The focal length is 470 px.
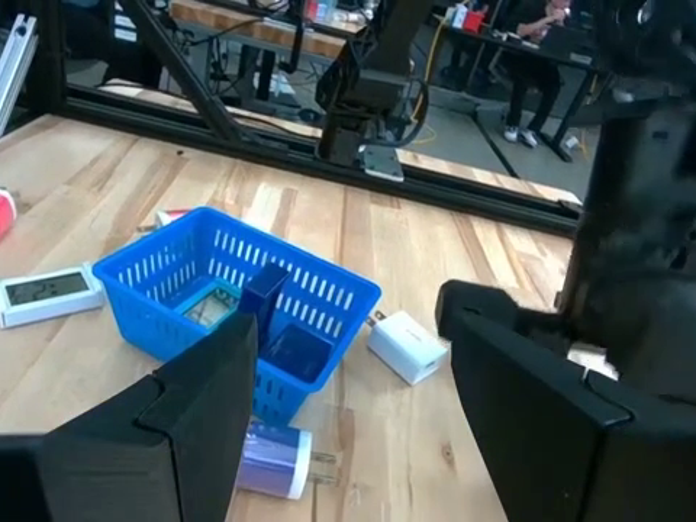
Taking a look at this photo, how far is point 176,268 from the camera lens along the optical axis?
338 millimetres

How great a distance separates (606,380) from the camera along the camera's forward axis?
74mm

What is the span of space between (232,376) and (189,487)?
0.073 ft

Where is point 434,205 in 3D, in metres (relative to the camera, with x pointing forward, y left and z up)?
(0.612, -0.110, 0.072)

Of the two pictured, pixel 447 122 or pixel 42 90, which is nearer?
pixel 42 90

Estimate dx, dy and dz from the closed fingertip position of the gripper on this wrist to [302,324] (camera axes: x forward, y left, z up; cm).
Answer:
(24.2, 3.8, -2.9)

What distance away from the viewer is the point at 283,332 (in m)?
0.332

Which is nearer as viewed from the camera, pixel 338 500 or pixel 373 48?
pixel 338 500

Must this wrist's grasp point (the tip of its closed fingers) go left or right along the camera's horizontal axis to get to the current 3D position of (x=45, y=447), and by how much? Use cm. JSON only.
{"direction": "left", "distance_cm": 2.7}

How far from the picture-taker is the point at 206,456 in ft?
0.232

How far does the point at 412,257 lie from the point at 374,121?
18.2 centimetres

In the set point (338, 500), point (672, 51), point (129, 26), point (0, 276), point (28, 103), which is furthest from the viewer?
point (129, 26)

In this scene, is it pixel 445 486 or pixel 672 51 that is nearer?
pixel 672 51

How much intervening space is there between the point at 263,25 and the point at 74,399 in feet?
4.538

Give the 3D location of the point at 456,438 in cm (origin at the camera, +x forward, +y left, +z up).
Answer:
(31.4, -7.0, -11.6)

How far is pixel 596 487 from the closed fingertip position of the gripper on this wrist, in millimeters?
56

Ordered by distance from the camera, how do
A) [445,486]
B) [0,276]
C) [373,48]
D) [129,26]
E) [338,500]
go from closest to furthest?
1. [338,500]
2. [445,486]
3. [0,276]
4. [373,48]
5. [129,26]

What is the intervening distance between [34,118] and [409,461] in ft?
1.804

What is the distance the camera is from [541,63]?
3.840 m

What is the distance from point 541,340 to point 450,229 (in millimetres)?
323

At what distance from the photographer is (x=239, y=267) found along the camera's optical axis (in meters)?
0.357

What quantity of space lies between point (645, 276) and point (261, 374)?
194 millimetres

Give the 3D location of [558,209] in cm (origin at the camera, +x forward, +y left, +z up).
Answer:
(67.2, -29.3, 7.2)

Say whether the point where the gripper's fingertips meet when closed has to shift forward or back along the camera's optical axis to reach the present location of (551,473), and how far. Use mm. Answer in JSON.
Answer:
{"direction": "back", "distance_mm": 38}

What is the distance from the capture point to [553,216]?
642 millimetres

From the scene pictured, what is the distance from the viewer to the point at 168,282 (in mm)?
335

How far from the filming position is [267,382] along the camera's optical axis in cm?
25.2
